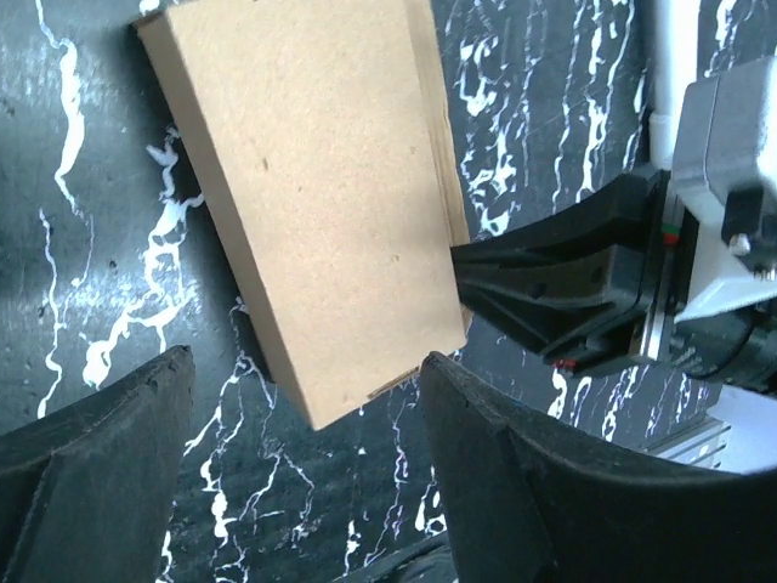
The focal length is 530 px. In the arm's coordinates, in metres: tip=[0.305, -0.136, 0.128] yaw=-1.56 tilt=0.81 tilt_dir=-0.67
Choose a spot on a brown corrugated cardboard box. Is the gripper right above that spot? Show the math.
Brown corrugated cardboard box: pixel (302, 84)
Going straight down, the gripper lands at: (173, 277)
Error right in the picture ≈ 0.034 m
Error up in the picture ≈ 0.079 m
Picture right, in the arm's axes = (cos(yaw), sin(yaw)) = (cos(-1.56), sin(-1.56)) = (0.011, -1.000)
Picture up, in the arm's axes = (-sin(yaw), cos(yaw)) = (1.000, 0.011)
Move = error right * picture right + error up * picture up = 0.034 * (0.011, -1.000) + 0.079 * (1.000, 0.011) = (0.079, -0.033) m
New position = tip + move = (0.305, -0.136) + (0.079, -0.033) = (0.384, -0.169) m
Distance to move = sqrt(0.079^2 + (-0.033)^2) = 0.086 m
Lined up (within 0.02 m)? 0.086 >= 0.02, so no
